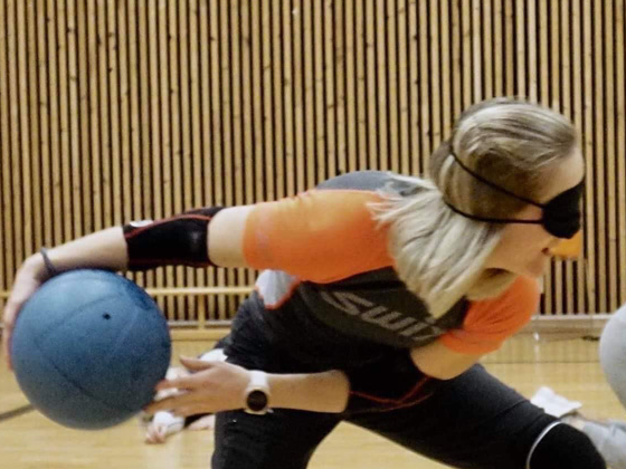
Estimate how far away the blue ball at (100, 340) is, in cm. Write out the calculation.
Endpoints: (9, 349), (171, 349)
Physical size ≈ 28.2 cm
Apparent size = 171 - 9 = 162 px
Focal length ≈ 1460 px
Distance = focal length · physical size / apparent size = 1460 · 28.2 / 162 = 254.1 cm
